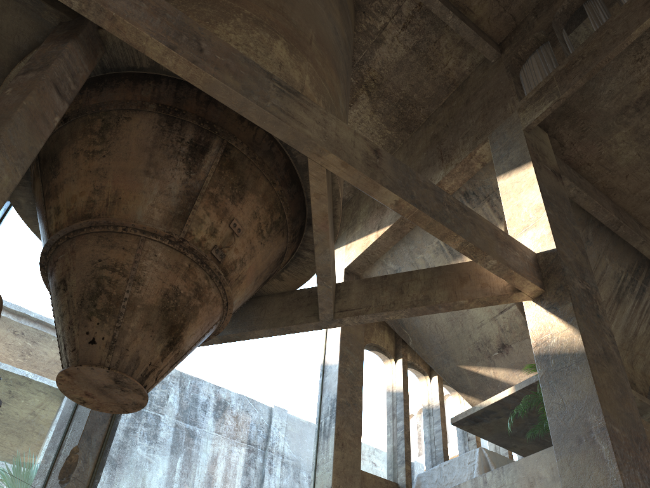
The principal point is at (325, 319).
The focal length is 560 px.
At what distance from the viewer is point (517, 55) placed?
9.60 metres

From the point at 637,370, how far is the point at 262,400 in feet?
61.3

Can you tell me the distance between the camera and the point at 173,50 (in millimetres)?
4707

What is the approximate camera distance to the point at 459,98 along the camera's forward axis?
34.9 feet

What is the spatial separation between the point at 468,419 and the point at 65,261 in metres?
7.34

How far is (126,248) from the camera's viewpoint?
5149 mm

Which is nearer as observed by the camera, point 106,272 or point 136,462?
point 106,272

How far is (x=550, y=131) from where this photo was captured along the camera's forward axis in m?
9.06

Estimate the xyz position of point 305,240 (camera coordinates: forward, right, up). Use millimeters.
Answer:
(7154, -256, 1012)

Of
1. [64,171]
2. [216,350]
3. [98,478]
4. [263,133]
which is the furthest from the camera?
[98,478]

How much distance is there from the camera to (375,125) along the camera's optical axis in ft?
38.1

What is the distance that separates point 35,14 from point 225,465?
47415mm

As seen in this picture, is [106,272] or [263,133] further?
[263,133]

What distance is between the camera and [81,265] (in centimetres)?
515

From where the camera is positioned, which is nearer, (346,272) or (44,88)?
(44,88)

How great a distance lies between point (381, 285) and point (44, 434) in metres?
42.5

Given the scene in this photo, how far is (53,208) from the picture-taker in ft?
18.1

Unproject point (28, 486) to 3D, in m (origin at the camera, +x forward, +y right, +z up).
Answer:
(36.78, -19.52, -10.99)

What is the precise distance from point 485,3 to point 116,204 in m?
7.83

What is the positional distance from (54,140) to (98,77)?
78cm

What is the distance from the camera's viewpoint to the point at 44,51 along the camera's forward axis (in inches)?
189

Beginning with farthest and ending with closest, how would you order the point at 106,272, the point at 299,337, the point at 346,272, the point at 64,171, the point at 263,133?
the point at 299,337, the point at 346,272, the point at 263,133, the point at 64,171, the point at 106,272

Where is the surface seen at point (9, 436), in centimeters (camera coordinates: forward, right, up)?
(4154, -2347, -873)
